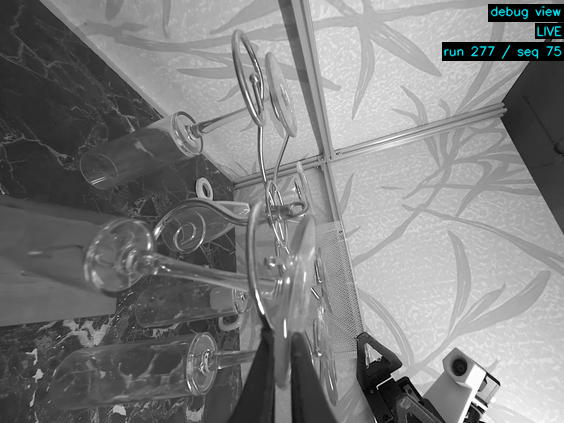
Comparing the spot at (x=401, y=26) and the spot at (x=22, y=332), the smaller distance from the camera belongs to the spot at (x=22, y=332).
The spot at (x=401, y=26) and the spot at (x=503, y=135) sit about 0.534 metres from each other.
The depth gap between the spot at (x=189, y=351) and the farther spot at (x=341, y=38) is 0.329 metres.
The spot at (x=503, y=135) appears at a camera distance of 0.758 metres.
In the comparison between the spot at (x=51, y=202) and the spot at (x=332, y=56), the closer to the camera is the spot at (x=51, y=202).
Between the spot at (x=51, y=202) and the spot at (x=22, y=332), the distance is 0.153 metres.
